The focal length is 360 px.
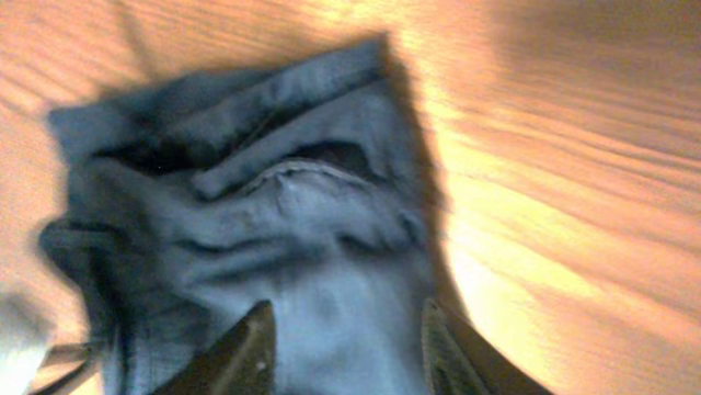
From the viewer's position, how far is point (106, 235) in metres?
0.243

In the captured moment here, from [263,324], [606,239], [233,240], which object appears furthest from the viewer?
[233,240]

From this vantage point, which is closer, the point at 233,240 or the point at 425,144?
the point at 425,144

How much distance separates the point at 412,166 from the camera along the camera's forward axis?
197mm

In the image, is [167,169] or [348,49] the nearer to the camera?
[348,49]

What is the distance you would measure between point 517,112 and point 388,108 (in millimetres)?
66

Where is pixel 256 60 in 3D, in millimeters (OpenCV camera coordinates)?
(-54, -81, 212)

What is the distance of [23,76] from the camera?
0.261 meters

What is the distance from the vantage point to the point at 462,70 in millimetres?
184

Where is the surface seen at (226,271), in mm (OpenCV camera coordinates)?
(-77, 48, 225)

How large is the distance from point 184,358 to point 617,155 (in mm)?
286

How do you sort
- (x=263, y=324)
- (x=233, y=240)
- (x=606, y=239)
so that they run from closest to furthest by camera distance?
(x=263, y=324)
(x=606, y=239)
(x=233, y=240)

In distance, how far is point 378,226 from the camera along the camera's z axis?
7.82 inches

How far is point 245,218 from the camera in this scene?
21.7 centimetres

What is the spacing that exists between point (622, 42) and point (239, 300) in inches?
9.67

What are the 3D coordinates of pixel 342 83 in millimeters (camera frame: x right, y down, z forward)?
(-3, -62, 198)

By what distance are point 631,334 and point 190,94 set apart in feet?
0.943

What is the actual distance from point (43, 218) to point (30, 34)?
138mm

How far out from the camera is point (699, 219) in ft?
0.554

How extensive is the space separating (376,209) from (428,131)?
0.051 m

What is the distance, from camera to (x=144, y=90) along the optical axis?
0.235 metres

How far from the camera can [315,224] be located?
206 mm

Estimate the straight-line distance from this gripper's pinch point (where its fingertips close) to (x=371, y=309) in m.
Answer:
0.110

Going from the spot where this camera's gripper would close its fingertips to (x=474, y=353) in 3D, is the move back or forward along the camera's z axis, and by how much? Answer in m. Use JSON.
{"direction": "back", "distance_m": 0.031}

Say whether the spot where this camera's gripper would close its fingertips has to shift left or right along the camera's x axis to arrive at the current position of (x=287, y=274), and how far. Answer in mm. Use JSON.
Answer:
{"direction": "left", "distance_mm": 36}

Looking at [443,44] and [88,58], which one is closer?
[443,44]

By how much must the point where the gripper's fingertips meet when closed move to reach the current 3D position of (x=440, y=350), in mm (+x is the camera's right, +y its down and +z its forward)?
(21, -1, -17)
